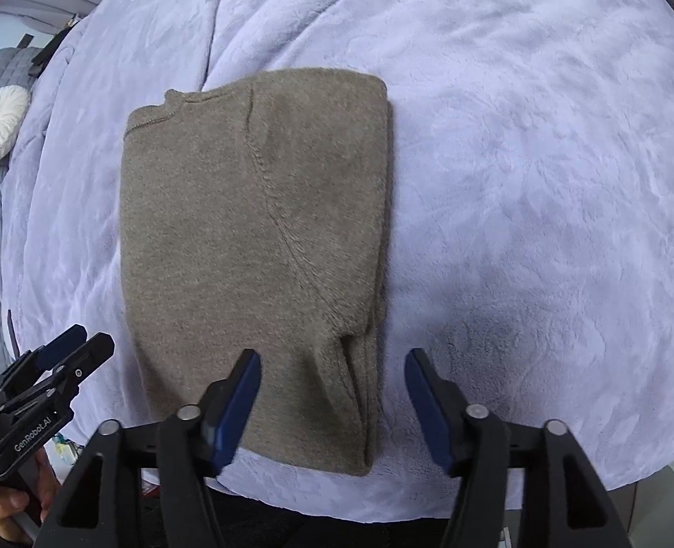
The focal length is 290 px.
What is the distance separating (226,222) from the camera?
17.7 cm

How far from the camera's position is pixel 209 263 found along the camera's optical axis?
180 millimetres

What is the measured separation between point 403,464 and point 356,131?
0.701 feet

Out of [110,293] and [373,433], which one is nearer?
[373,433]

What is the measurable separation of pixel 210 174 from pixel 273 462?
0.22m

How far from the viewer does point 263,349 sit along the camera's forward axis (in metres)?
0.17

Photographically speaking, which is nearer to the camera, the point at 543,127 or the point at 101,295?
the point at 543,127

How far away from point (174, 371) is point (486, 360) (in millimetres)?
219

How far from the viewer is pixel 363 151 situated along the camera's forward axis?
0.505 ft

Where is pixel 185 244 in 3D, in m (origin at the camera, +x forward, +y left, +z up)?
(0.186, 0.106, 0.021)

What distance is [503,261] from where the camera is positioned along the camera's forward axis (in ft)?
0.50

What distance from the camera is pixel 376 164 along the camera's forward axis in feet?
0.50

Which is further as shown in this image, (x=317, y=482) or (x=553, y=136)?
(x=317, y=482)

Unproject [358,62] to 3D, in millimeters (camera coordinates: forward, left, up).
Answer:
(171, -16, 154)

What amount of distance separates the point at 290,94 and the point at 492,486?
211 millimetres

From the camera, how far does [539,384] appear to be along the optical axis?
14.0cm

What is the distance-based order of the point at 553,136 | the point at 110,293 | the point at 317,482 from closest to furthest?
the point at 553,136 → the point at 317,482 → the point at 110,293

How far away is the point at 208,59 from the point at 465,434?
1.106 ft

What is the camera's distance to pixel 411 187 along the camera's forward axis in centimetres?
16.7

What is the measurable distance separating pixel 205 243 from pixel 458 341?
0.17 metres

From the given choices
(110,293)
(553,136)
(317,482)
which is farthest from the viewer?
(110,293)

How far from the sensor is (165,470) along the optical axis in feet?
0.17

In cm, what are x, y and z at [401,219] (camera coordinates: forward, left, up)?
(16.9, -3.9, 3.2)
